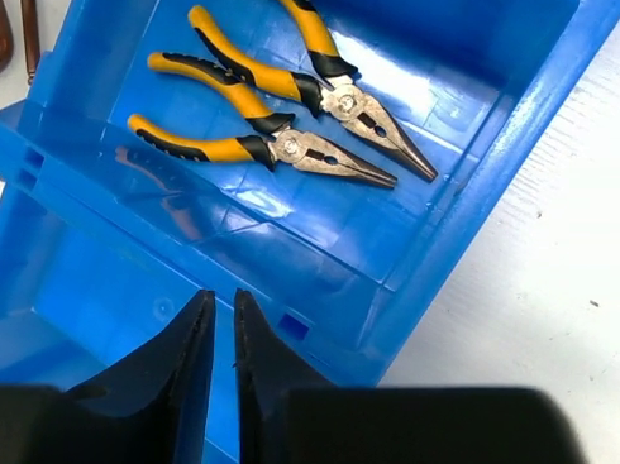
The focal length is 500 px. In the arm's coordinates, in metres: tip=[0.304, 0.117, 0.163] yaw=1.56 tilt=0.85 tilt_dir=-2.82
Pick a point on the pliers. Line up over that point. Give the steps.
Pliers: at (303, 149)
Going straight down, the gripper lands at: (294, 267)
Error right in the picture ≈ -0.011 m
Error up in the picture ≈ 0.058 m
Picture right, in the arm's axes = (cos(yaw), sin(yaw)) = (cos(1.56), sin(1.56)) = (0.011, 1.000)
Picture up, in the arm's axes = (-sin(yaw), cos(yaw)) = (-1.000, 0.011)
Move = error right × picture right + error up × picture up = -0.011 × (0.011, 1.000) + 0.058 × (-1.000, 0.011) = (-0.058, -0.010) m
Target = tip + move = (0.304, 0.117) + (-0.058, -0.010) = (0.246, 0.107) m
Length of the move = √((-0.058)² + (-0.010)²) = 0.059 m
Lined up before the move (within 0.02 m)? 0.059 ≥ 0.02, so no
